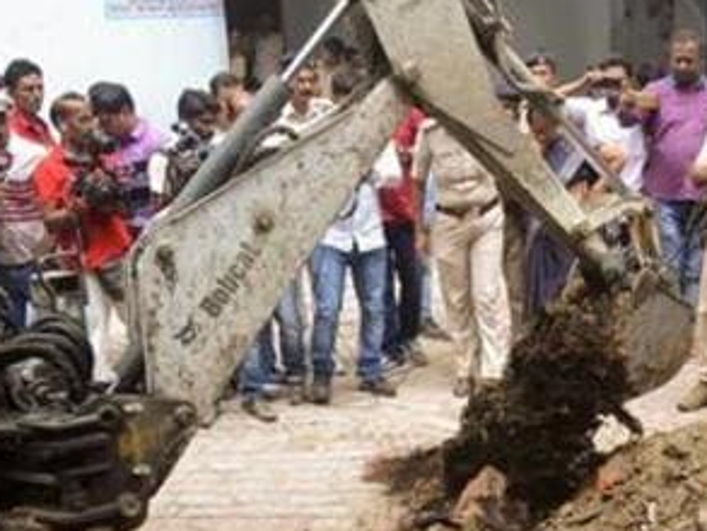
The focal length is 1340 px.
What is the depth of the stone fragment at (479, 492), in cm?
617.2
